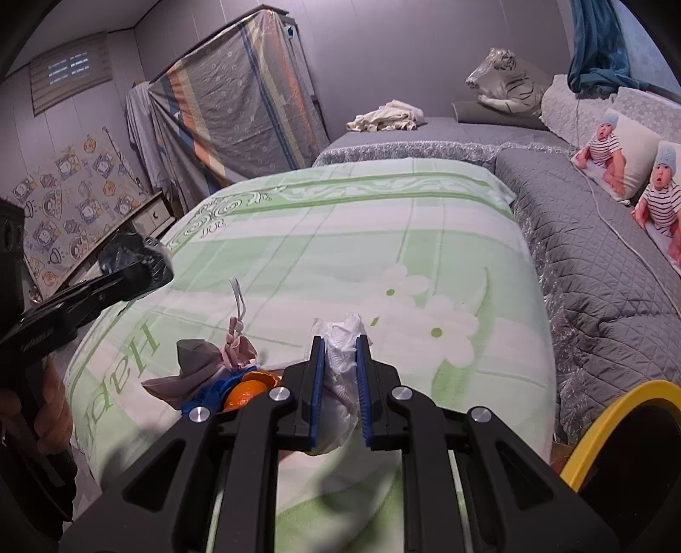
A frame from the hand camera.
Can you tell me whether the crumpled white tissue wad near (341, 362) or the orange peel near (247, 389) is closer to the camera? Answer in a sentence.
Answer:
Weighing the crumpled white tissue wad near (341, 362) against the orange peel near (247, 389) for camera distance, the nearer is the crumpled white tissue wad.
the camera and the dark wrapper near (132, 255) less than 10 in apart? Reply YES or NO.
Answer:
YES
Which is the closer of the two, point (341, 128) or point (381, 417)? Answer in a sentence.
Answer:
Between point (341, 128) and point (381, 417), the one closer to the camera is point (381, 417).
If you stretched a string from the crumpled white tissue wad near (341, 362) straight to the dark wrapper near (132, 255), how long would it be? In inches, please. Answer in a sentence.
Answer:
Between the crumpled white tissue wad near (341, 362) and the dark wrapper near (132, 255), the distance is 5.4 in.
